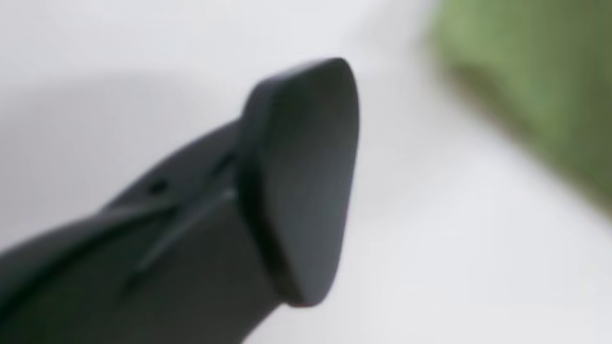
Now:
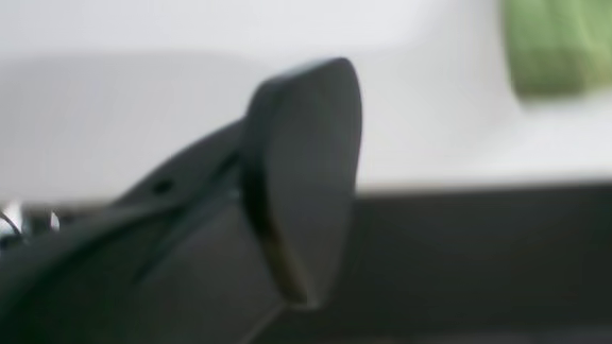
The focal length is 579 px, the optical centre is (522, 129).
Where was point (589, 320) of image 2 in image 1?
out of view
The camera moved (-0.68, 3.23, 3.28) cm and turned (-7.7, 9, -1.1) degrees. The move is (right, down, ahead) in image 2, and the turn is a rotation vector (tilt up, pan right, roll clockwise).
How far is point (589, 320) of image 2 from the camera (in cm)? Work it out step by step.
Match in image 1: out of view, so can't triangulate
Depth: about 52.8 cm
